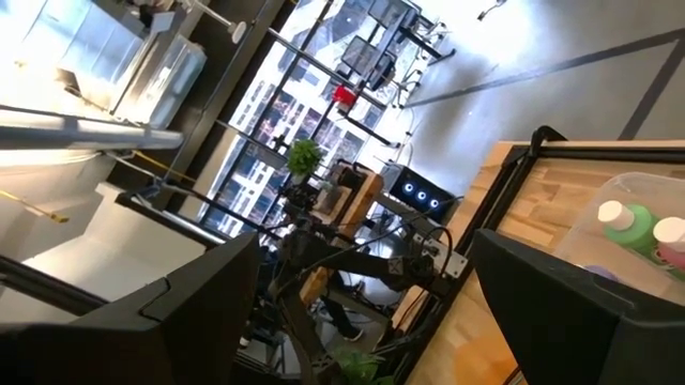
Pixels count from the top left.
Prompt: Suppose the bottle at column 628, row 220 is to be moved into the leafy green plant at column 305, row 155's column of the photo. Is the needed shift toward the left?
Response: yes

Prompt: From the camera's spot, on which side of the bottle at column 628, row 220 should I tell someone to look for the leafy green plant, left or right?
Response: left

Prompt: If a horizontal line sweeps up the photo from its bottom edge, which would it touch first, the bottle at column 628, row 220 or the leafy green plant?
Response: the bottle

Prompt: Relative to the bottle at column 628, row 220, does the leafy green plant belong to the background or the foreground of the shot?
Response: the background

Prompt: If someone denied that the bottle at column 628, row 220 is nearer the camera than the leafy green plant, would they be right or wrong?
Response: wrong

